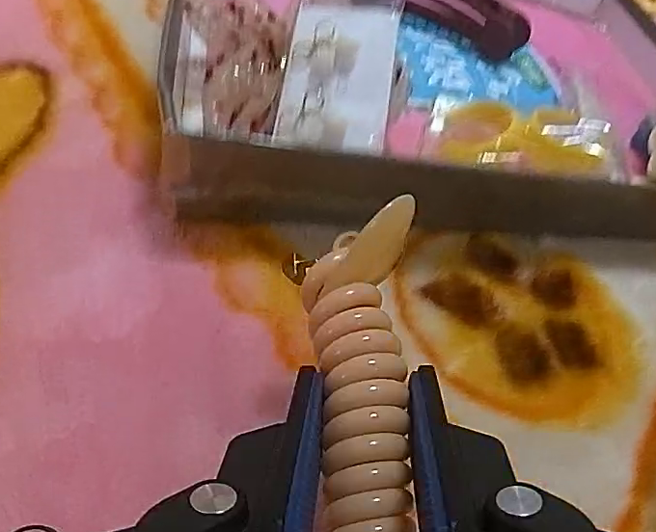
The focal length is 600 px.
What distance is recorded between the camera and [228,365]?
0.168m

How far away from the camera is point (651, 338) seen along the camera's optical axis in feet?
0.681

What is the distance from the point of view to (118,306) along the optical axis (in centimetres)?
17.2

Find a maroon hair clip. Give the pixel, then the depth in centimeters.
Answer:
[442, 2], 30.0 centimeters

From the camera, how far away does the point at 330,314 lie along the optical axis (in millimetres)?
126

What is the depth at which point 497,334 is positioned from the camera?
195mm

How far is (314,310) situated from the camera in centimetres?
12.8

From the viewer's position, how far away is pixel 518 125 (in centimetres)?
23.1

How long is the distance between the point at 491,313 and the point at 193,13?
0.534 feet

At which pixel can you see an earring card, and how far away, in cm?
(329,75), 20.8 cm

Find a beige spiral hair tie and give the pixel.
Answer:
(361, 451)

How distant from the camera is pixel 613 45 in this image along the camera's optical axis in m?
0.374

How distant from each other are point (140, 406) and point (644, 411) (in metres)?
0.167

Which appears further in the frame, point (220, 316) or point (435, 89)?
point (435, 89)

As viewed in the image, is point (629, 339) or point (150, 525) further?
point (629, 339)

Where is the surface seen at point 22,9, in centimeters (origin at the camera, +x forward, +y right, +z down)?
(24.6, -15.3, -12.4)

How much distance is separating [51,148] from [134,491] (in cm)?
13.2

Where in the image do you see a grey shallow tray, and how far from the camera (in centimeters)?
(460, 208), 21.1 centimeters

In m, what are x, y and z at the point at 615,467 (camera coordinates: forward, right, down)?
(0.170, 0.093, 0.067)

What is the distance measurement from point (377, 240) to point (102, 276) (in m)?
0.093

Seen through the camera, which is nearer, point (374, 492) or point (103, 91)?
point (374, 492)
